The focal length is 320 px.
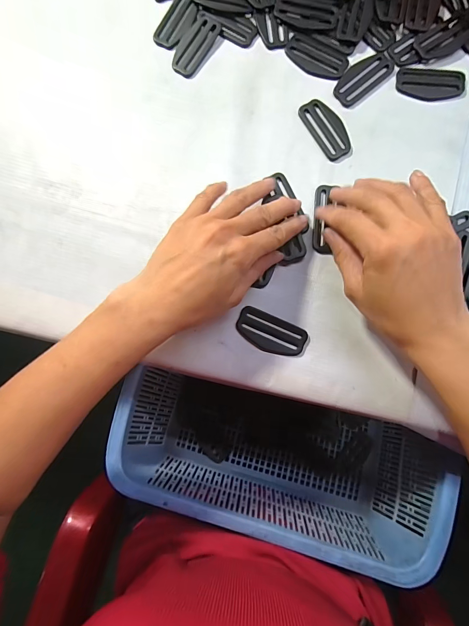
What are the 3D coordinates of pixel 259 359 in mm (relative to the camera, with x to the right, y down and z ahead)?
(21, 39, 272)

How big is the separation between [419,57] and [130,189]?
0.291 meters

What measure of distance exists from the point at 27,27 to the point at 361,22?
1.087ft

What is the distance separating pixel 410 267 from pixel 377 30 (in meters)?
0.256

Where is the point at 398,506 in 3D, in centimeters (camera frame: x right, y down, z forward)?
(18.7, 22.1, 36.7)

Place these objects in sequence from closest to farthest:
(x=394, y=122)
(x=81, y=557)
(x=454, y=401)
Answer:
1. (x=454, y=401)
2. (x=394, y=122)
3. (x=81, y=557)

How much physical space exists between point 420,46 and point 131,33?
0.902 feet

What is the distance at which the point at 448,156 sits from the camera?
0.936 feet

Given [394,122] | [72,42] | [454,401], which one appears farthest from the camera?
[72,42]

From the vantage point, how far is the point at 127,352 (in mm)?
215

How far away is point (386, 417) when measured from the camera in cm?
26.4

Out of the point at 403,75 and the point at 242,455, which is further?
the point at 242,455

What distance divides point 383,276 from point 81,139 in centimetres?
29.7

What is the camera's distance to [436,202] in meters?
0.230

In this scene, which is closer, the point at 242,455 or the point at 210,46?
the point at 210,46

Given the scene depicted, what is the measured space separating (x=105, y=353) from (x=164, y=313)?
46mm

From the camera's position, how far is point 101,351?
0.691ft

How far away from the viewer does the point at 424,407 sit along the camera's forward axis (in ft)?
0.852

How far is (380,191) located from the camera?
23.3cm

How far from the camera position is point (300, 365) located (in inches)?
10.63

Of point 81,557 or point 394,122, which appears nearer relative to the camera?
point 394,122

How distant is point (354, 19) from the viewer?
300 millimetres

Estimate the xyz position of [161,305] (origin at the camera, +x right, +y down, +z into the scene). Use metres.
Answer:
(-0.049, -0.005, 0.216)
